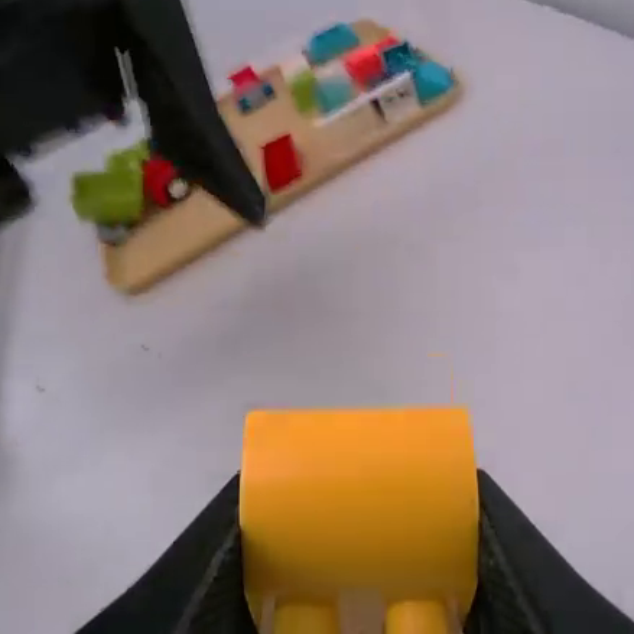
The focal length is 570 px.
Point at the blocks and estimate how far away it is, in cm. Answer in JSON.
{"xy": [282, 161], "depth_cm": 51.1}
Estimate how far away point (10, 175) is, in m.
0.20
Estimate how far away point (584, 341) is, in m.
0.31
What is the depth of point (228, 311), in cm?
44.6
